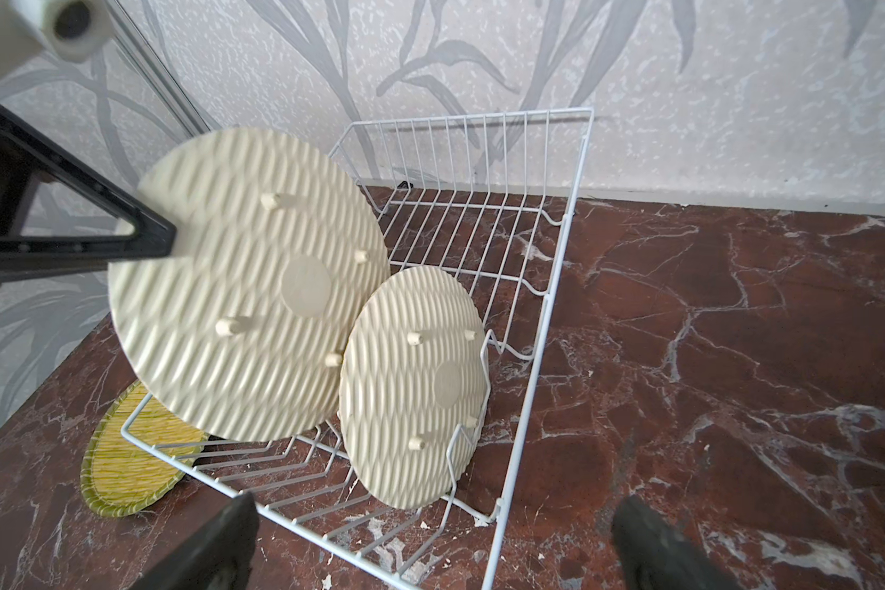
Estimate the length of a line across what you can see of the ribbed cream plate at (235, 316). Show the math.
True span ≈ 16.3 cm
Edges: (189, 422), (298, 140)
Span in the image = sqrt((298 - 189)^2 + (422 - 140)^2) = 302 px
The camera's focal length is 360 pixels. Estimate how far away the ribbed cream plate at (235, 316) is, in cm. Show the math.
Depth = focal length * true span / span in the image = 360 * 16.3 / 302 = 19.4 cm
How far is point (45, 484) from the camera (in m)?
0.454
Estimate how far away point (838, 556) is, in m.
0.245
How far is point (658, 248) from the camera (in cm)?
41.5
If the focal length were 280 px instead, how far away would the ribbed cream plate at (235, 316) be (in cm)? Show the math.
Depth = focal length * true span / span in the image = 280 * 16.3 / 302 = 15.1 cm
